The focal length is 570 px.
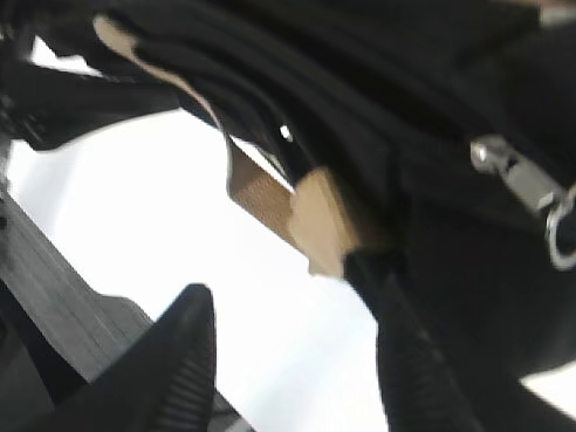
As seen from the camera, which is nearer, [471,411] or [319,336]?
[471,411]

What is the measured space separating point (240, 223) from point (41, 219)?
10.35 inches

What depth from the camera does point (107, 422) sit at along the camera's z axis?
7.1 centimetres

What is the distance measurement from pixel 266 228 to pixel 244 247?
0.025m

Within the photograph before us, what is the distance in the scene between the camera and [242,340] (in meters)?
0.409

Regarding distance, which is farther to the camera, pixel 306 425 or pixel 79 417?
pixel 306 425

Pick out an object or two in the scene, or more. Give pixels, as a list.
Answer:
- zipper (512, 173)

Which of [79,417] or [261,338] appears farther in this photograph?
[261,338]

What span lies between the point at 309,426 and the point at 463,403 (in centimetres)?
31.9

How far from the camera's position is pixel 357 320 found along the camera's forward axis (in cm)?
35.2

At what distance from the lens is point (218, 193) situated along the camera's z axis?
1.397 feet

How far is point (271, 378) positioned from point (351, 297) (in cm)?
8.8

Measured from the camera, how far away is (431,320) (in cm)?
9.9

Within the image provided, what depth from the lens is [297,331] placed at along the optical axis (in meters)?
0.380

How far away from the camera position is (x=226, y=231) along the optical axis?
41.9 cm

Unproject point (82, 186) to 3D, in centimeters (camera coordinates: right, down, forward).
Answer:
(-18.7, -2.7, 52.9)

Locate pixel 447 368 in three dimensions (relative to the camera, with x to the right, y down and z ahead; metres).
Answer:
(0.024, 0.022, 0.085)

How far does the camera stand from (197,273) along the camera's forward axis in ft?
1.433
